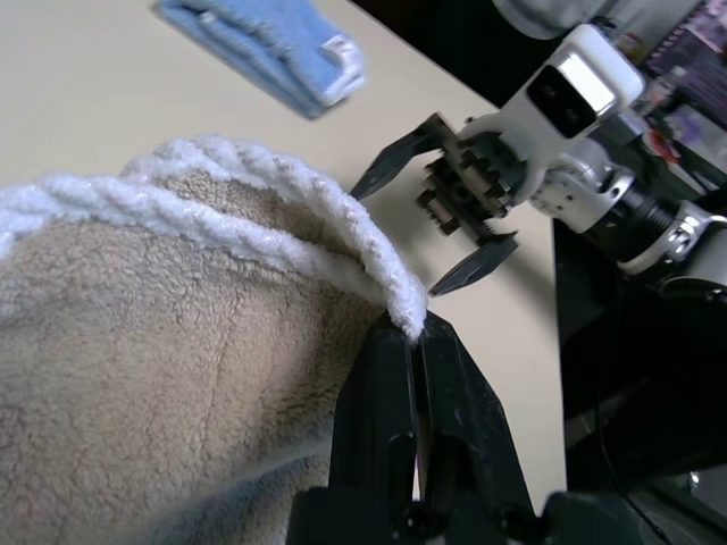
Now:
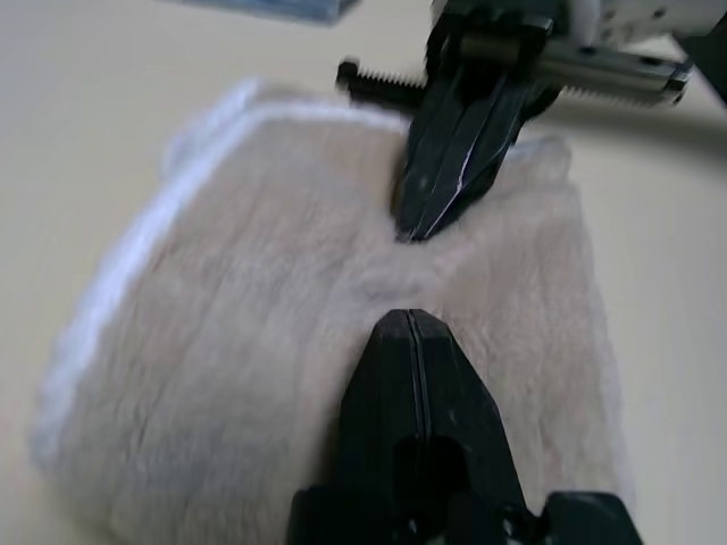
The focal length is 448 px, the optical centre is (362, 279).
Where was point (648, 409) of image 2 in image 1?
out of view
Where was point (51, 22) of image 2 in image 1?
[46, 23]
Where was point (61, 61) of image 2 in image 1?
[46, 81]
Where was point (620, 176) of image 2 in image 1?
hidden
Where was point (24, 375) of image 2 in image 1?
out of view
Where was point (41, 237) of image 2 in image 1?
out of view
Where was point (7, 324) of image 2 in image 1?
out of view
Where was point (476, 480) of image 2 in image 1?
on the gripper
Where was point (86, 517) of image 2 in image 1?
out of view
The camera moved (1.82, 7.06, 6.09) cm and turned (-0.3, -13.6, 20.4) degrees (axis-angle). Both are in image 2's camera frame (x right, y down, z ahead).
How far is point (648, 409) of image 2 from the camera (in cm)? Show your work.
Same point in image 1: out of view, so can't triangulate
Depth ≈ 14.2 cm
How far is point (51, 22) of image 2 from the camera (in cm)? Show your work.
Same point in image 1: (46, 23)
Lens distortion: small
With the camera's turn undone = (46, 23) rotated by (0.3, 13.6, -20.4) degrees = (126, 148)
Parallax in y = 148 − 22 = 126 px
Pixels from centre = 148 − 279 = -131 px
Depth = (focal length × move down − pixels from centre × move ahead) ÷ parallax = (448 × 7.06 − (-131) × 6.09) ÷ 126 = (3162.88 − (-797.79)) ÷ 126 = 3960.67 ÷ 126 = 31.4 cm
